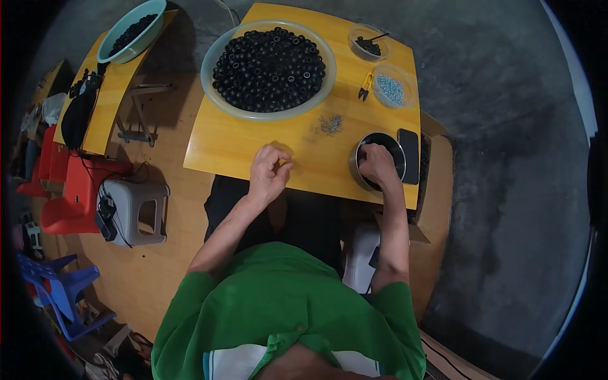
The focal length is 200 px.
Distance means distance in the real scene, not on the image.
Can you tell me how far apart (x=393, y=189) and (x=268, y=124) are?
0.295 m

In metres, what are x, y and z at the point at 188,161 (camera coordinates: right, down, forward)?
(-0.260, -0.044, 0.377)

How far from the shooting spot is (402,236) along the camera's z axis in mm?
334

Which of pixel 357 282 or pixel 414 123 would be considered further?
pixel 357 282

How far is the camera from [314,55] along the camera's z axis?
37.2 centimetres

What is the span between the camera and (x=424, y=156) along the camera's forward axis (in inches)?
32.48

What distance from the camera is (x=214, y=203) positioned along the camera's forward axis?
516 mm

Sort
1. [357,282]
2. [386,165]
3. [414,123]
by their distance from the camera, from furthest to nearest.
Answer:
[357,282], [414,123], [386,165]

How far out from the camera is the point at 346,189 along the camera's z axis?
0.446 m

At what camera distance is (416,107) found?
494 millimetres

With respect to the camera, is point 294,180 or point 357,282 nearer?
point 294,180

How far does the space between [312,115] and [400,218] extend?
0.966 ft

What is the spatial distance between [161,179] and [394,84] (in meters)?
1.058

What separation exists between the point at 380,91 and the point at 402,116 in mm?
95

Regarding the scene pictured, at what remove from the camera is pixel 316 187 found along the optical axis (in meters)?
0.435

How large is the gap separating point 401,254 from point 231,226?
333 millimetres

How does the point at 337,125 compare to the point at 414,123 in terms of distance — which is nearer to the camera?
the point at 337,125

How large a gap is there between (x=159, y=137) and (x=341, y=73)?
3.157 feet

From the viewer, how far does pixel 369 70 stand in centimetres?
46.8

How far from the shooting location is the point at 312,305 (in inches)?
8.62

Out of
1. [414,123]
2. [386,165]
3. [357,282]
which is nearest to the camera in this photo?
[386,165]

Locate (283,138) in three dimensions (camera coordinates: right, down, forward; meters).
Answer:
(-0.049, -0.093, 0.421)

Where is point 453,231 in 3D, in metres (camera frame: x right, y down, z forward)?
(0.979, 0.333, 0.992)
